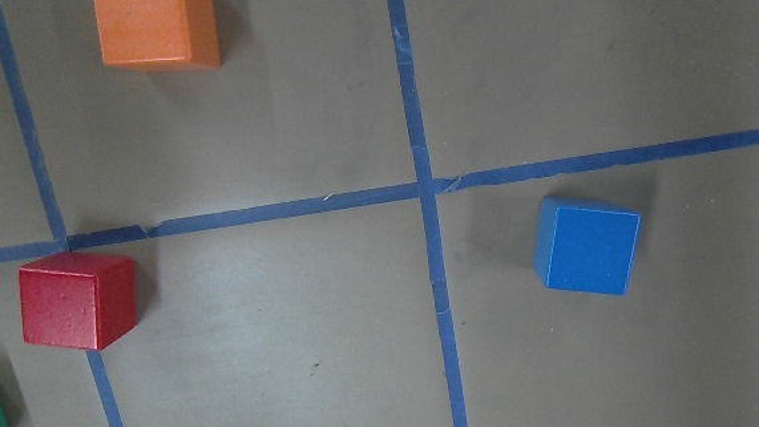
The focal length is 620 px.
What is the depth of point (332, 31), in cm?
37.2
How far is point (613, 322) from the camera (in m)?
0.420
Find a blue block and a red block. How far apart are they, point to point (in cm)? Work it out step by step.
Blue block: pixel (586, 238), depth ≈ 35.5 cm
Red block: pixel (77, 295), depth ≈ 36.8 cm
Offset in the image plane ≈ 30.2 cm
Depth offset = 36.8 − 35.5 = 1.3 cm
Distance = √(offset in the image plane² + depth offset²) = √(30.2² + 1.3²) = 30.2 cm
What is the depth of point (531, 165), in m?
0.392
